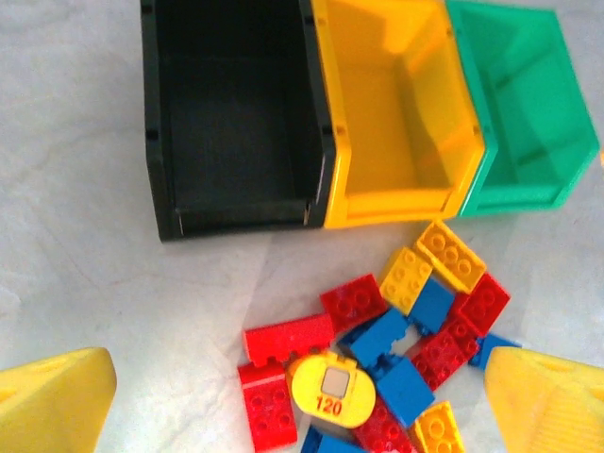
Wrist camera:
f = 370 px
1. If the blue brick @ (x=430, y=309) were dragged vertically to the bottom of the photo, would the bottom-right quarter contain it?
yes
2. Swinging the camera to the right, is the blue brick @ (x=430, y=309) lost from view later or earlier than the middle of the current shot?
later
